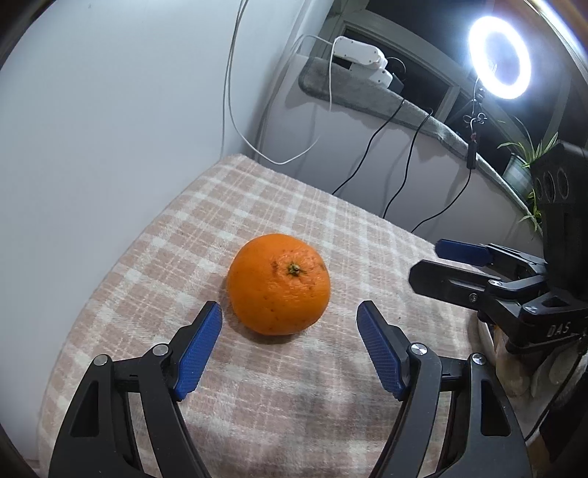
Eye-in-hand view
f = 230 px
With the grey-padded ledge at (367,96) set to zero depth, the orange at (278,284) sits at -22.6 cm.
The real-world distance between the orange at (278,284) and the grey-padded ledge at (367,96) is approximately 41.8 cm.
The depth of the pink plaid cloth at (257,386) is 12.3 cm.
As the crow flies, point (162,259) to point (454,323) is 33.8 cm.
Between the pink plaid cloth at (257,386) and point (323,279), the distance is 8.3 cm.
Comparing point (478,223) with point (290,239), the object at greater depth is point (478,223).
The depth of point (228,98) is 23.3 cm.
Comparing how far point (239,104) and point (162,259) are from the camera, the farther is point (239,104).
